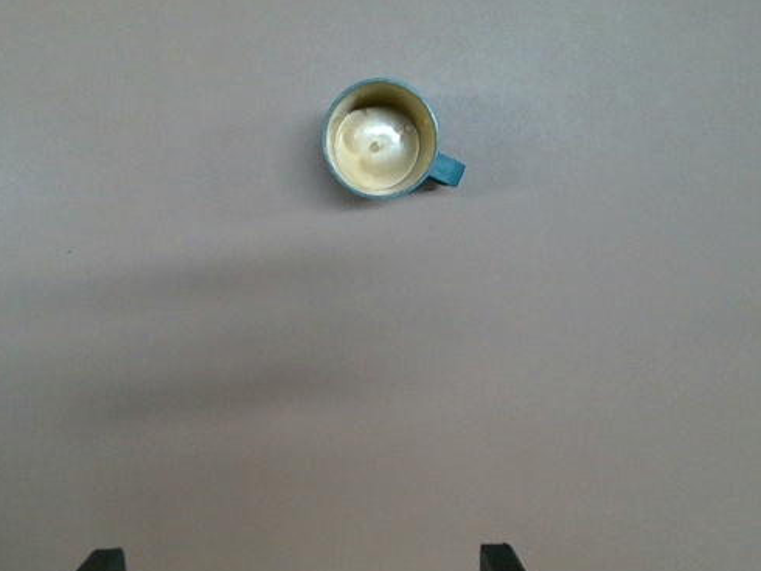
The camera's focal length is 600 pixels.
Question: From the camera's view, does the gripper sit left or right of the teal handle?
Answer: left

Question: Is the end effector offset to the right relative to the cup? (Y/N)
Answer: N

